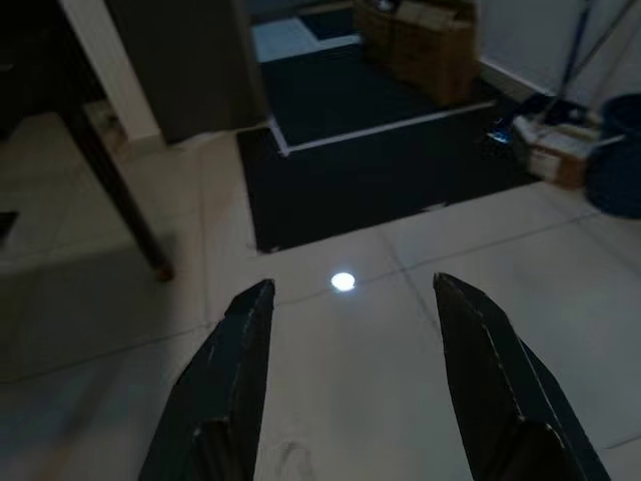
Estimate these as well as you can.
the spot at pixel [506, 366] depth value:
7 centimeters
measured distance the spot at pixel [132, 211] to the spot at pixel [545, 415]:
113 centimeters
the spot at pixel [163, 424] distance from lens:
7 centimeters
camera proximity the spot at pixel [132, 211] vs the spot at pixel [227, 408]:
the spot at pixel [227, 408]
depth to the spot at pixel [490, 302]:
9 centimeters
sensor-to-spot at pixel [545, 415] distance:
7 centimeters
the spot at pixel [399, 277] z distance from camera:
111 centimeters
the spot at pixel [399, 277] to the spot at pixel [227, 408] straight line:
107 centimeters
